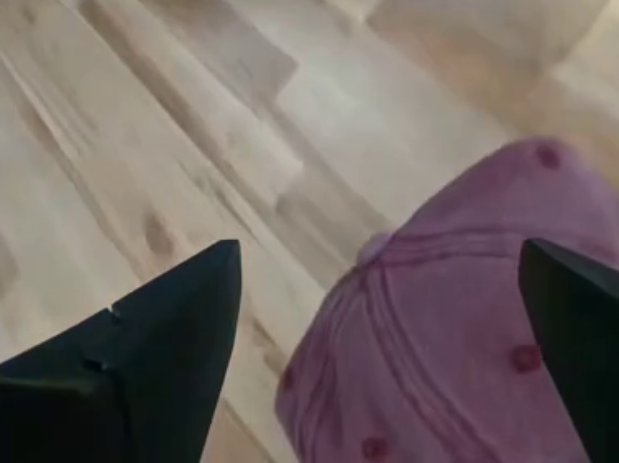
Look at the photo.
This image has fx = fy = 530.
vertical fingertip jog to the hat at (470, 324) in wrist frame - down 5.1 cm
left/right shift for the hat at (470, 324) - right 3.1 cm
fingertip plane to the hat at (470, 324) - 4.6 cm
